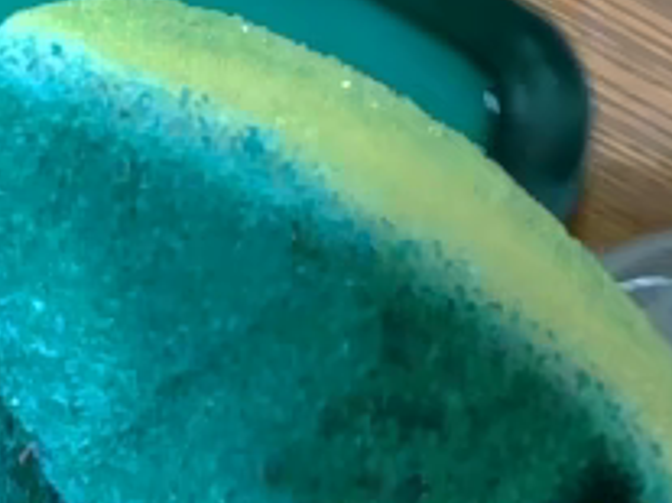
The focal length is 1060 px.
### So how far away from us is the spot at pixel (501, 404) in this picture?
0.071 metres

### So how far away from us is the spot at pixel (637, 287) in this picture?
0.257 metres

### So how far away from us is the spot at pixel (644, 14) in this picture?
0.249 metres

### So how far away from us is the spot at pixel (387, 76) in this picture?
0.238 metres

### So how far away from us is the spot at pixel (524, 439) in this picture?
0.072 metres

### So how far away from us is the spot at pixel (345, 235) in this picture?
0.070 metres

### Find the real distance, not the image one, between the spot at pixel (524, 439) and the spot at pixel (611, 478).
0.006 metres

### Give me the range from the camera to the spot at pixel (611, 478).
0.072 metres

